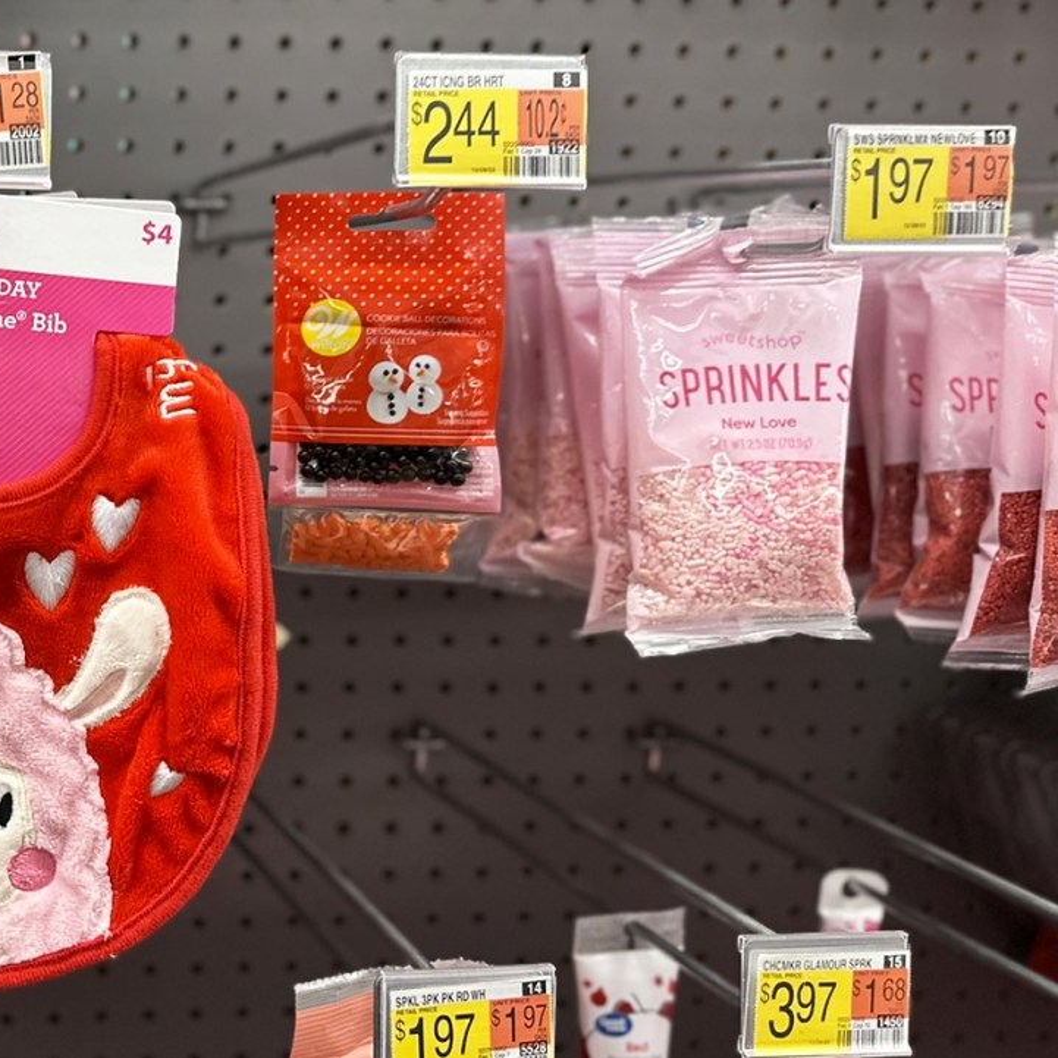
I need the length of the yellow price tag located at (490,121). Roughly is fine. 56 mm
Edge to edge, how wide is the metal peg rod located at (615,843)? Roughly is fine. 5 mm
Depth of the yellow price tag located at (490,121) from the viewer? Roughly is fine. 566 mm
